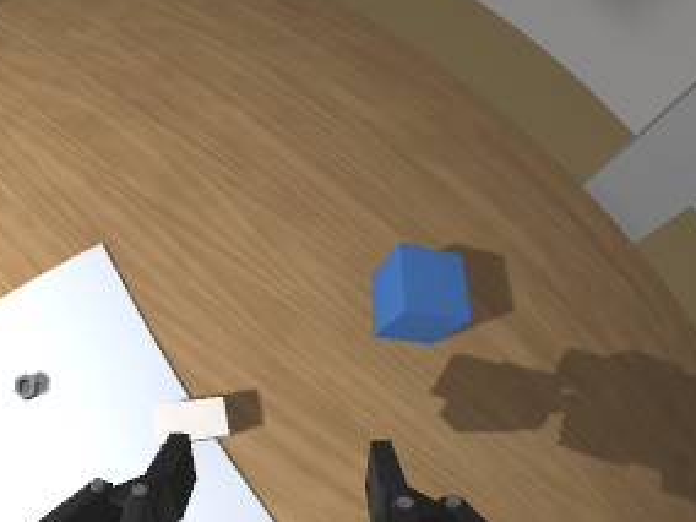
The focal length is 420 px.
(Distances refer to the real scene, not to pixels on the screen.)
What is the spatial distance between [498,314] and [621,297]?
25.9 centimetres

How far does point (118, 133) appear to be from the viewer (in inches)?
13.57

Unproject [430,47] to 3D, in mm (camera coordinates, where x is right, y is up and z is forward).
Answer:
(541, 1394, 2442)

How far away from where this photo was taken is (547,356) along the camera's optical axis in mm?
391

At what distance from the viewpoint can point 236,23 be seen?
495 millimetres

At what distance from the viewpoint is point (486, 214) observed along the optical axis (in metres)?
0.457

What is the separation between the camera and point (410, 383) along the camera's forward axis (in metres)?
0.321

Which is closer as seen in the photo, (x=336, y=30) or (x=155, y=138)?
(x=155, y=138)

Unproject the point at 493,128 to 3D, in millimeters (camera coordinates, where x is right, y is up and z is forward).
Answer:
(211, 197, 564)

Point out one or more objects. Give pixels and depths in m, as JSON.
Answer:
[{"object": "cube", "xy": [417, 295], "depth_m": 0.294}, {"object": "block", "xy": [192, 420], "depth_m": 0.233}, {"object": "nut", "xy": [20, 381], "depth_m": 0.210}]

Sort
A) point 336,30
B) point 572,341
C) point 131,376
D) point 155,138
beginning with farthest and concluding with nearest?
point 336,30 > point 572,341 > point 155,138 > point 131,376

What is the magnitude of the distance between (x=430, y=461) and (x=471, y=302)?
0.157m

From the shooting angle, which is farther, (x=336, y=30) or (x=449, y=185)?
(x=336, y=30)

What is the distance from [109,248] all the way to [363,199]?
233 mm

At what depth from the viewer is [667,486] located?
38.0 cm

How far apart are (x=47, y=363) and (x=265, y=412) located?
162mm

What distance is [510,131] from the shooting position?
0.582 meters

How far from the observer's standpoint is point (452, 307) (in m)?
0.300
